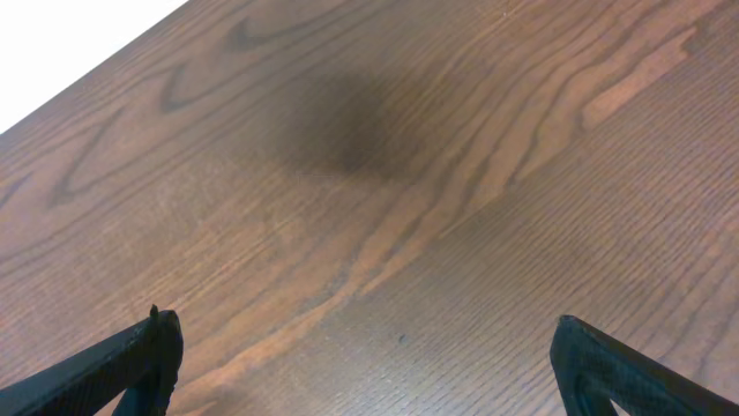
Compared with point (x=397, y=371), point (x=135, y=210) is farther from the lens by 2.6 inches.
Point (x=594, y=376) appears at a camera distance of 3.1 inches.
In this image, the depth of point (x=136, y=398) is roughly 3.2 inches.
